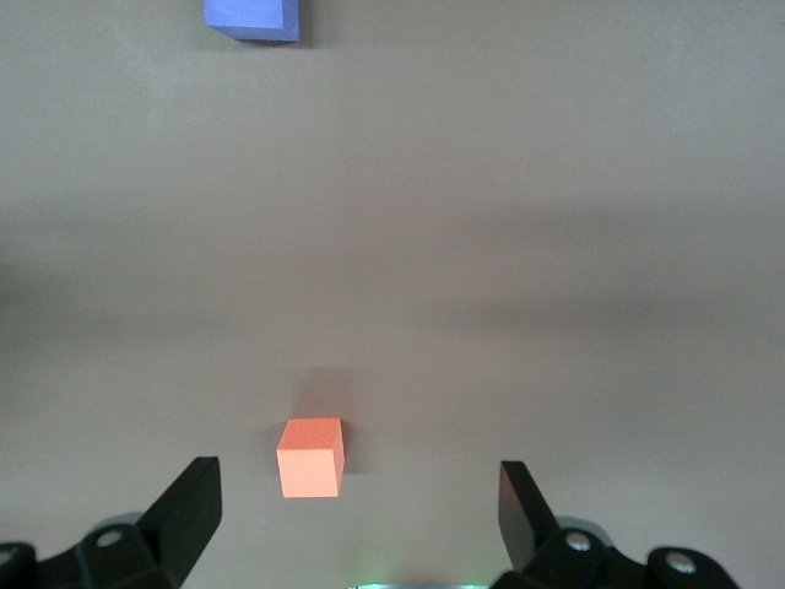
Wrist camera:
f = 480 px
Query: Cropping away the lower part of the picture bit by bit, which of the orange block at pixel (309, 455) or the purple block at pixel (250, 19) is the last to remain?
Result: The purple block
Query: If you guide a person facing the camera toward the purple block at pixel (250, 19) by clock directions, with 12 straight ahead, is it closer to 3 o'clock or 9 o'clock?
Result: 3 o'clock
